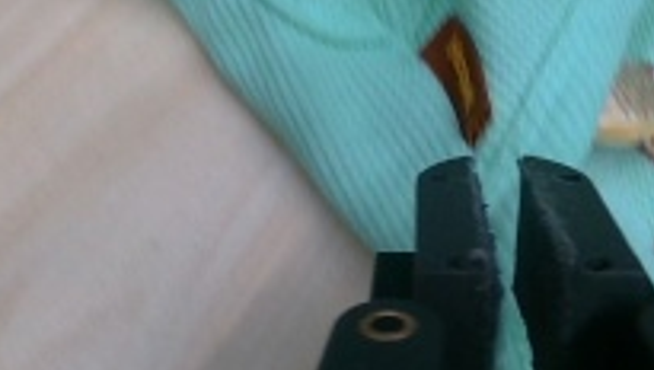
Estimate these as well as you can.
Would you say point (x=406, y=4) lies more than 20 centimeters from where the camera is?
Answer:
no
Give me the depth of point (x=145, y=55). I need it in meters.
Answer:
0.168
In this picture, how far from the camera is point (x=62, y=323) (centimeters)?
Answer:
14.7
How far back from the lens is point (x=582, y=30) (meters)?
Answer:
0.144
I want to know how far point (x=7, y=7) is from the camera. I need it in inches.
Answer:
6.9
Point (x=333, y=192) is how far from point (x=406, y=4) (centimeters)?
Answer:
5.0
